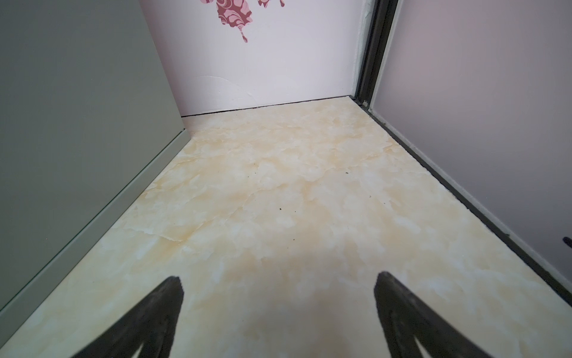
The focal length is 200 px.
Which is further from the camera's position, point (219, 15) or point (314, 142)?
point (219, 15)

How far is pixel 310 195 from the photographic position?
24.7 centimetres

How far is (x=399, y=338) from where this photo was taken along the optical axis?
0.079m

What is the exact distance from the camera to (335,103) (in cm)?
41.9

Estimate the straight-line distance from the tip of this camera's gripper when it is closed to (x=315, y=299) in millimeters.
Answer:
94

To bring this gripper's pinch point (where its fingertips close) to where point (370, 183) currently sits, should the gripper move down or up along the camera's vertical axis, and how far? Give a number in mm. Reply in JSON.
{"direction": "up", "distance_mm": 34}

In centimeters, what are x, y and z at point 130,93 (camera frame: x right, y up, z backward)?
(-17.3, 8.3, -23.7)

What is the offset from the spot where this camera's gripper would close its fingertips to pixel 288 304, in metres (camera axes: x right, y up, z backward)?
(0.010, -0.053, -0.071)

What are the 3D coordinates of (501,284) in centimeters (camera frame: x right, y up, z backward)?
(18.8, -9.0, -16.8)

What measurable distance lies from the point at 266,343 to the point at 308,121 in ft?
1.020

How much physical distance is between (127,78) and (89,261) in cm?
18.6

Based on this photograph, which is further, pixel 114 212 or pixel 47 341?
pixel 114 212

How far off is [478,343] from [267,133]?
0.315 meters

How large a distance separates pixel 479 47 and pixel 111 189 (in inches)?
18.73

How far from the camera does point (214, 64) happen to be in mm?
411

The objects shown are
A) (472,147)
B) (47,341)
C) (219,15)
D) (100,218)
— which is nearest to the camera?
(47,341)

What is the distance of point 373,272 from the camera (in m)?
0.179

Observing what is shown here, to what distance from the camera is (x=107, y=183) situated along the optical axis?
22.0 cm

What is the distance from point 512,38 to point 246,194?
347mm

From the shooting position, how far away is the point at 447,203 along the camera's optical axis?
0.752ft

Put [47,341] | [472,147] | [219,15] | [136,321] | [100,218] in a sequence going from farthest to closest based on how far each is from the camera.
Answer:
[219,15]
[472,147]
[100,218]
[47,341]
[136,321]

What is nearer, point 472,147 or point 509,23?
point 509,23

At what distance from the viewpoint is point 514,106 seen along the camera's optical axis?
0.758 ft

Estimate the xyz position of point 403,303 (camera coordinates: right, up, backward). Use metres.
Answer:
(0.047, -0.047, -0.075)

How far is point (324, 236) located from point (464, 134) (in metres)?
0.262

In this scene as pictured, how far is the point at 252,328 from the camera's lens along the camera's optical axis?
6.08 inches

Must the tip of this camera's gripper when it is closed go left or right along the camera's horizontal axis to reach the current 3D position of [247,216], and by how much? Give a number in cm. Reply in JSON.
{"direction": "left", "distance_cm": 3.4}
